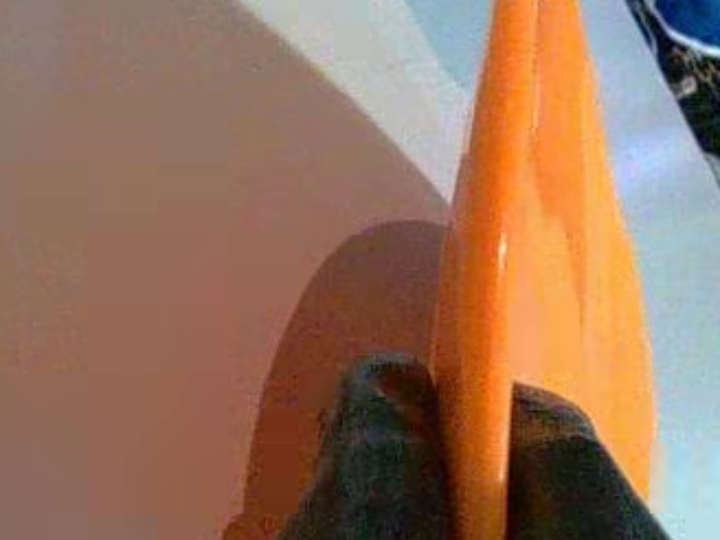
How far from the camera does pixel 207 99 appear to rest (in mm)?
168

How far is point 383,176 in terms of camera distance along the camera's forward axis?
209 millimetres

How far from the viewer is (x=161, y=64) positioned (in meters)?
0.16

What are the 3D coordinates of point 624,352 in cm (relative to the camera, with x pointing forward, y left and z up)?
(21.6, -6.5, -2.0)

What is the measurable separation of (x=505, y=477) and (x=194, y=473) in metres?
0.06

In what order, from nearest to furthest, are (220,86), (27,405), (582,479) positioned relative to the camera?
1. (582,479)
2. (27,405)
3. (220,86)

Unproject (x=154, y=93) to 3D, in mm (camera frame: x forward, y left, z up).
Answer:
(157, 35, 30)

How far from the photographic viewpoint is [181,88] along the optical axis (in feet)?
0.54

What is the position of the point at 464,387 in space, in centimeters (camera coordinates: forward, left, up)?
(7.3, -0.9, -1.0)

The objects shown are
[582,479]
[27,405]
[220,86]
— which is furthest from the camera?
[220,86]

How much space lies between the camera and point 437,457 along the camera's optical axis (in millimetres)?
72

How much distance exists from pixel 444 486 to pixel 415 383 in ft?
0.04

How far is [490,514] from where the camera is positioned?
67 mm

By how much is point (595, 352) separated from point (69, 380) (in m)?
0.12

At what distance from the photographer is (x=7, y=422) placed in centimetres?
10.5

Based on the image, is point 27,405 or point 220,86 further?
point 220,86

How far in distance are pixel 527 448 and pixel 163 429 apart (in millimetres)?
66

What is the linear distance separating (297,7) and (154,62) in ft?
0.20

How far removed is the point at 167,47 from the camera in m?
0.17

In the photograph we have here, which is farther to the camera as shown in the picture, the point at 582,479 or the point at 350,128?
the point at 350,128

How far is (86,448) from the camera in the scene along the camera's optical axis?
0.11 m

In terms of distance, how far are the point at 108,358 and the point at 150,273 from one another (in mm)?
18
